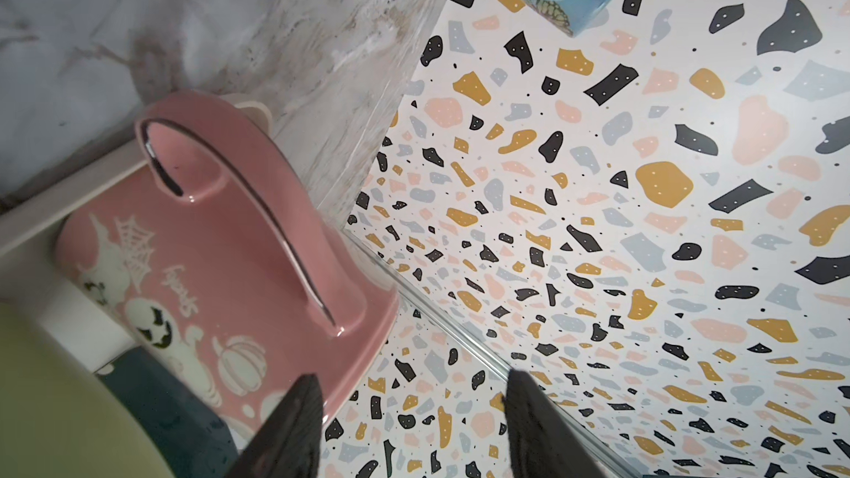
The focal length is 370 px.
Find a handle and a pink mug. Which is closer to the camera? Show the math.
Handle: pixel (208, 150), depth ≈ 11.0 cm
Pink mug: pixel (205, 252), depth ≈ 13.5 cm
Depths: 11.0 < 13.5
Closer: handle
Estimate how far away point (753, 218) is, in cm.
42.0
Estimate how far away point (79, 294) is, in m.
0.17
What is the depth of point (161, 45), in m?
0.13
